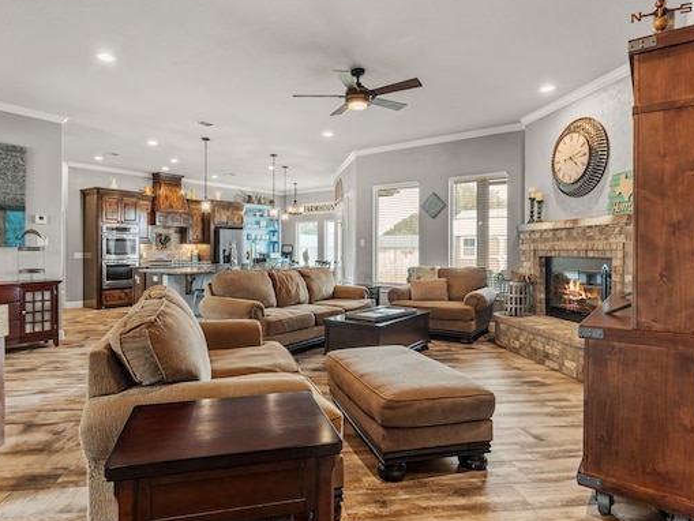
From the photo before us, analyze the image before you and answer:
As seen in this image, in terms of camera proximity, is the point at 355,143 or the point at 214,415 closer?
the point at 214,415

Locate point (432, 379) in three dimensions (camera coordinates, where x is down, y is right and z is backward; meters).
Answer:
(0.63, 0.45, -2.31)

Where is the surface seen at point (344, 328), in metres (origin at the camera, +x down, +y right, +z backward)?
(0.63, -0.04, -4.03)

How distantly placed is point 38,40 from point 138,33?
862 millimetres

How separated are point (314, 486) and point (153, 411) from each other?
0.58m

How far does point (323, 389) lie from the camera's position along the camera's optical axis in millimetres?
3482

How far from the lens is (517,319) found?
493cm

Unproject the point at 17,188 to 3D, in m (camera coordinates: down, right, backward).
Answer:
(-0.84, -3.88, -4.71)

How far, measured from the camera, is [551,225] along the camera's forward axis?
503cm

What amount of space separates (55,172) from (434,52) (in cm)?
467

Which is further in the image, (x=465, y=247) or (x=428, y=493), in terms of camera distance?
(x=465, y=247)

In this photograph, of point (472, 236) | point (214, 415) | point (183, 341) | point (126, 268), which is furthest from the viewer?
point (126, 268)

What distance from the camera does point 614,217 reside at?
4203 mm

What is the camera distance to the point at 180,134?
20.3ft

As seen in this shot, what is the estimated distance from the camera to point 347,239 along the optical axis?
849 centimetres

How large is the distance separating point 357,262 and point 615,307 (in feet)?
18.2

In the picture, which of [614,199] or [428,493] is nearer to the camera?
[428,493]

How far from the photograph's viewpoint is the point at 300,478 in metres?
1.12

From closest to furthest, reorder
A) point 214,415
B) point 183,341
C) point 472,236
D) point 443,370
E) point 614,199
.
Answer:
point 214,415, point 183,341, point 443,370, point 614,199, point 472,236

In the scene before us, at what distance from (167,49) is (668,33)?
11.2 ft

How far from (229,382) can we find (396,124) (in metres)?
5.13

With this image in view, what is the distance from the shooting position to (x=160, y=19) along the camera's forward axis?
118 inches

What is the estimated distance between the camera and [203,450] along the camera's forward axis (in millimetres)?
1066
